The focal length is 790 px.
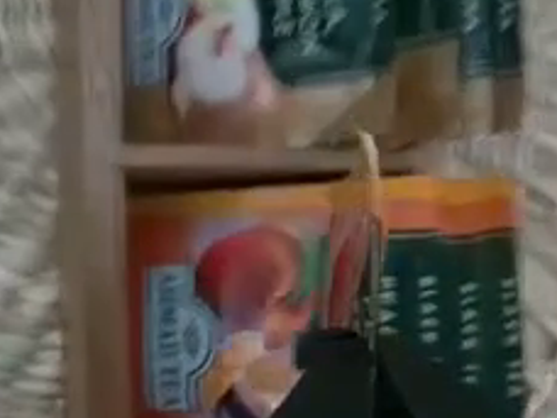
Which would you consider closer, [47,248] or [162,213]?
[162,213]

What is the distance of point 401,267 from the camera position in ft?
0.519

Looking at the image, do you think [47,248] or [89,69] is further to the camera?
[47,248]

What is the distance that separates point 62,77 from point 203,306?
0.074m

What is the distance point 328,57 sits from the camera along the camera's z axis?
0.533 ft

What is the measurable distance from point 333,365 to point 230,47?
90 mm

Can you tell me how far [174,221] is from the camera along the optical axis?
0.166 m

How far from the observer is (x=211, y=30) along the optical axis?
16.6 cm

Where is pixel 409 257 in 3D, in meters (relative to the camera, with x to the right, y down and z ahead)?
(0.026, 0.010, 0.158)

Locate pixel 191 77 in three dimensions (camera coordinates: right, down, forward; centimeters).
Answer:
(-1.8, -2.7, 16.7)

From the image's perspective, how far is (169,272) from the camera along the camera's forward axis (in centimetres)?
16.4

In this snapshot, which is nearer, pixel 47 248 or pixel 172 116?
pixel 172 116

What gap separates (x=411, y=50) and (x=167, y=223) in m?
0.061

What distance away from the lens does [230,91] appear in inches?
6.51

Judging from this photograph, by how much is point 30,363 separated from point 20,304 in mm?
14

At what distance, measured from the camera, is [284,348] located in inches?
6.19

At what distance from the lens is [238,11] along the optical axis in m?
0.166

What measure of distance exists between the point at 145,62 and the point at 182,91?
0.41 inches

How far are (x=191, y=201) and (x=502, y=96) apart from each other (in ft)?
0.217

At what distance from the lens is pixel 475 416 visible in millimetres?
78

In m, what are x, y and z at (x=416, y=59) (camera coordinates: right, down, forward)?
(0.028, -0.030, 0.160)
